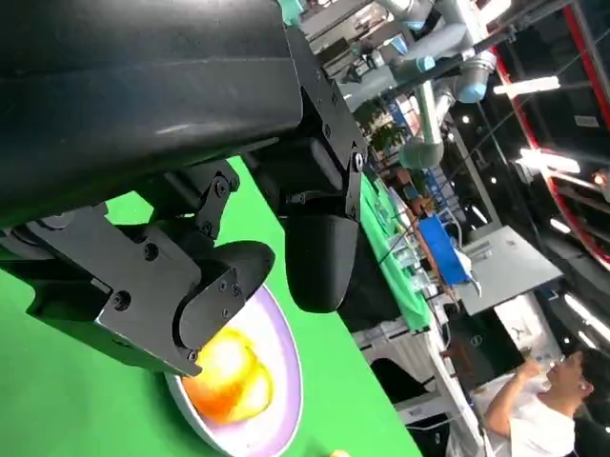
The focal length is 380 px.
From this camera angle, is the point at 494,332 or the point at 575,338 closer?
the point at 494,332

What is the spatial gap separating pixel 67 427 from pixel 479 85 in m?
1.94

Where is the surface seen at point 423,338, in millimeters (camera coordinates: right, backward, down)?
(410, -1353, 394)

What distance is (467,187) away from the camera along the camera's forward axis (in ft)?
16.69

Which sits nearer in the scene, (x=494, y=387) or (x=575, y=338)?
(x=494, y=387)

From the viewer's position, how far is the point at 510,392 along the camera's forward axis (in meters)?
1.40

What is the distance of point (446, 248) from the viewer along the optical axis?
3.939 ft

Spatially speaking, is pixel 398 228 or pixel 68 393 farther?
pixel 398 228

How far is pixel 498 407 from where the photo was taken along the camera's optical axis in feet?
4.59

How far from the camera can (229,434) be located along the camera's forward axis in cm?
30.9

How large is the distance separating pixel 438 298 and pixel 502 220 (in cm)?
425.0

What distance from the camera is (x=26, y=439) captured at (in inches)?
7.47

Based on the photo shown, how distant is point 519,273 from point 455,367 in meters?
0.48

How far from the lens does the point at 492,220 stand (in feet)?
16.79

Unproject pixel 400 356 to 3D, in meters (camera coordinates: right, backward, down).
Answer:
(0.347, -1.433, 0.487)

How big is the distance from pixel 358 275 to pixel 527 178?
4633 mm

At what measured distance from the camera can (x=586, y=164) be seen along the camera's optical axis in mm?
3825
